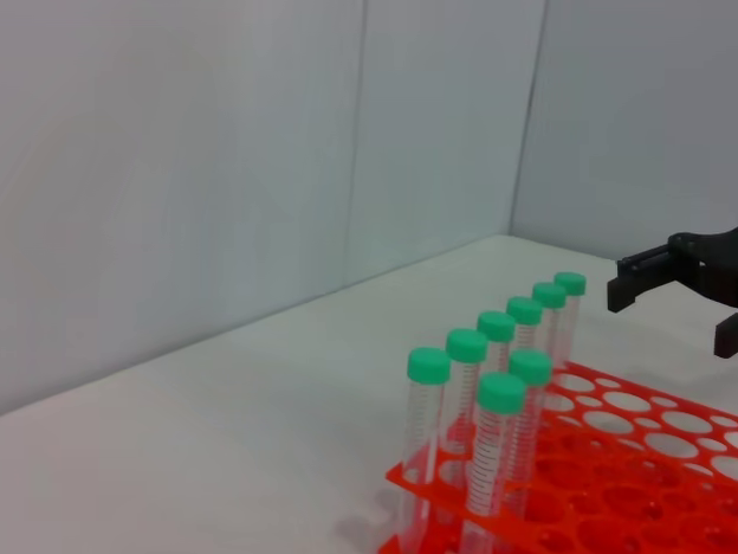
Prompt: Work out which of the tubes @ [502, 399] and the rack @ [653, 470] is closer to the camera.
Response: I'd say the tubes.

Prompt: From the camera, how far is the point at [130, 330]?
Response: The camera is 552mm from the point at [130, 330].

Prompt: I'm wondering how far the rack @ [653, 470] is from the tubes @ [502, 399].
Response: 126mm or so.

